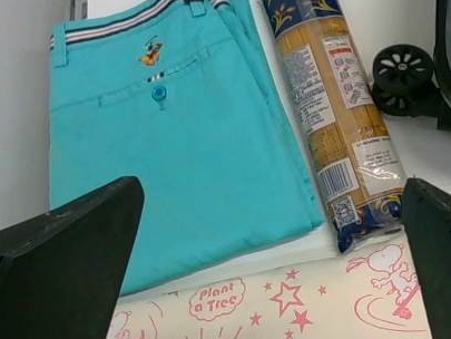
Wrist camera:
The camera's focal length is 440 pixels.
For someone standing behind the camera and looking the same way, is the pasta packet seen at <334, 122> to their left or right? right
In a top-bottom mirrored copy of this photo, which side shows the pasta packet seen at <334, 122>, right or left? right
